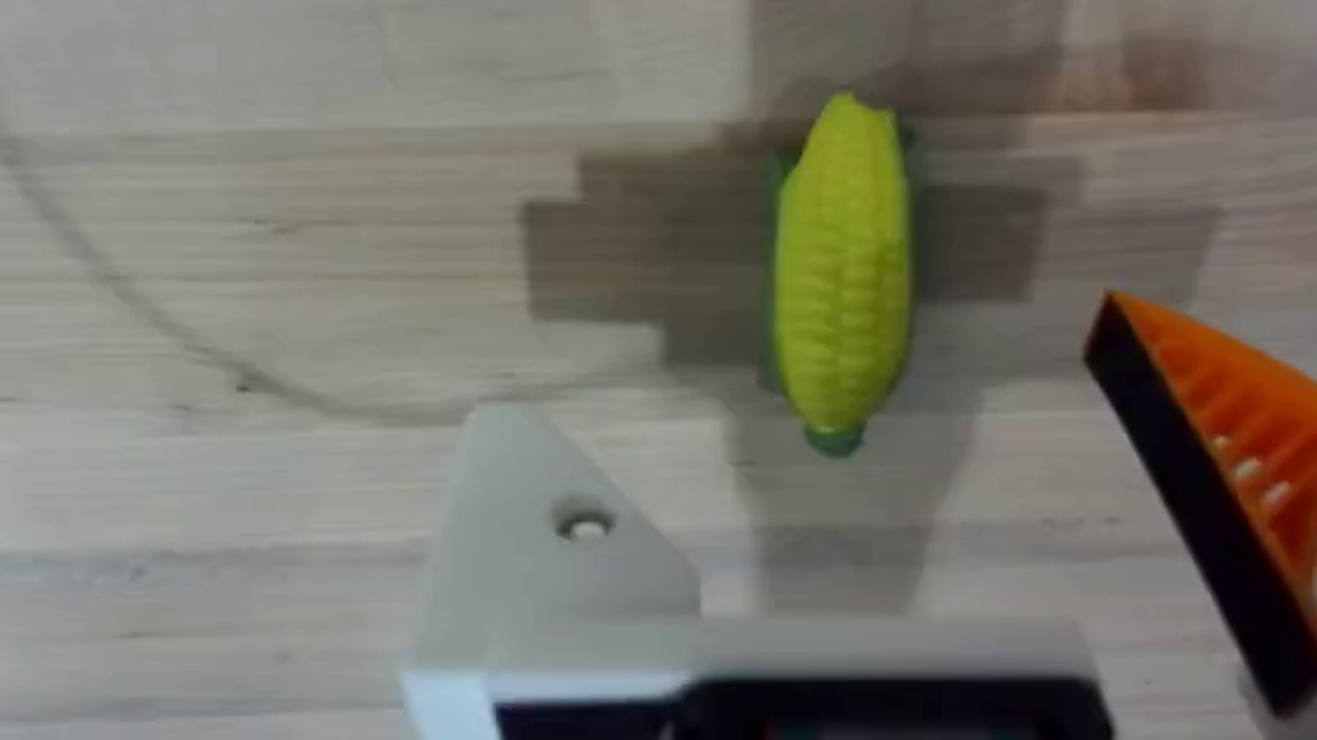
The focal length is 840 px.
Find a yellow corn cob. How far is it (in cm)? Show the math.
Position in the image: (842, 286)
Opposite edges: (837, 456), (850, 94)
Apparent span = √((850 - 837)² + (456 - 94)²) = 362 px
Physical span ≈ 9.2 cm
Depth = focal length · physical span / apparent span = 840 · 9.2 / 362 = 21.3 cm
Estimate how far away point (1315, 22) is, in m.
0.200
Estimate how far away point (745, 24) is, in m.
0.198
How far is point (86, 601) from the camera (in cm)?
26.5
